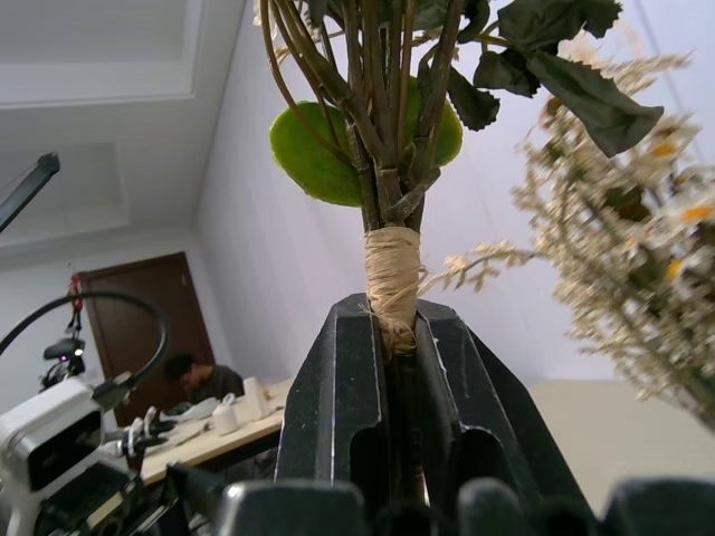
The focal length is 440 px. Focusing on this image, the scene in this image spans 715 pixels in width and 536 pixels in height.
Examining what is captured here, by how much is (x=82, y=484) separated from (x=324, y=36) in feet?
0.826

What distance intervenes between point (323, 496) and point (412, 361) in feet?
0.125

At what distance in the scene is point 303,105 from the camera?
100 mm

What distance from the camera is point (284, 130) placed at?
100 mm

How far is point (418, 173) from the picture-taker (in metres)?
0.090

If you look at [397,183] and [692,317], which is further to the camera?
[692,317]

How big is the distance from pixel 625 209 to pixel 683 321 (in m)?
0.053

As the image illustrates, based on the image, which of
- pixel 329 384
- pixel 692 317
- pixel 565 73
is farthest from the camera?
pixel 692 317

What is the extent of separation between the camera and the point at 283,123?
0.100m

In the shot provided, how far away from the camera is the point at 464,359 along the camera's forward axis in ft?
0.230

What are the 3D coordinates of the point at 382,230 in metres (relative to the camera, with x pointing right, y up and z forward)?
(0.006, 0.007, 0.087)

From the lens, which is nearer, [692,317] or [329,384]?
[329,384]

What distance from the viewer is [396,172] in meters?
0.088

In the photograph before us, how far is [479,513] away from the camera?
0.170ft

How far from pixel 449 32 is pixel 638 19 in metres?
0.612

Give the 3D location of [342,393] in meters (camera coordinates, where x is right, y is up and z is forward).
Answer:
(-0.001, -0.018, 0.062)

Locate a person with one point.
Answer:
(202, 375)

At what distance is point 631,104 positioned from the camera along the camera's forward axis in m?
0.107
